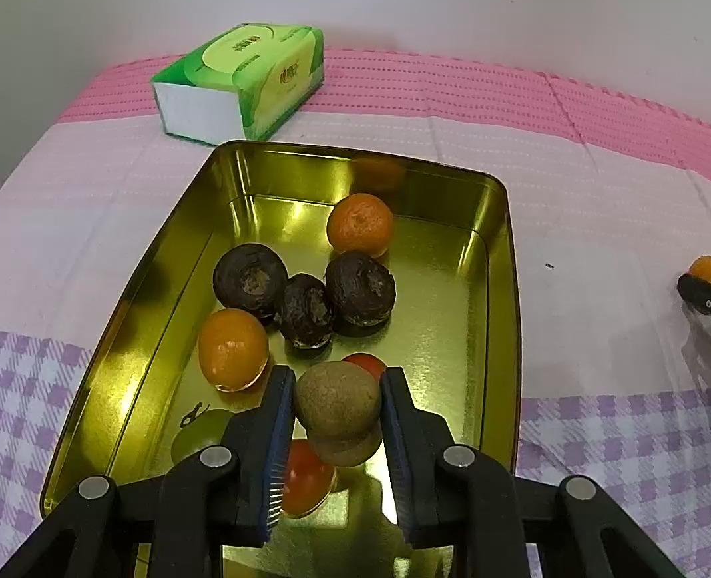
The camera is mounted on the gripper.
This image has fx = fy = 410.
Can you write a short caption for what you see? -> A robot gripper holds a round brown object above a shiny tray of colourful produce.
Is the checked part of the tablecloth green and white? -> No, it's purple and white.
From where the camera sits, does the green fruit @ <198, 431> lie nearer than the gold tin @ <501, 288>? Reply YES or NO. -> YES.
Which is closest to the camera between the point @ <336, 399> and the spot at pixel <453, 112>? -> The point @ <336, 399>, I think.
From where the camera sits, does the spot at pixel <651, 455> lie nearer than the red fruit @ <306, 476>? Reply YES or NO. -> NO.
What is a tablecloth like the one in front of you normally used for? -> It is used to cover and protect a table and make it look nicer.
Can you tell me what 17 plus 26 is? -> 17 plus 26 is 43.
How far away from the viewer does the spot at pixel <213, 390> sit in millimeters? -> It's roughly 196 mm from the lens.
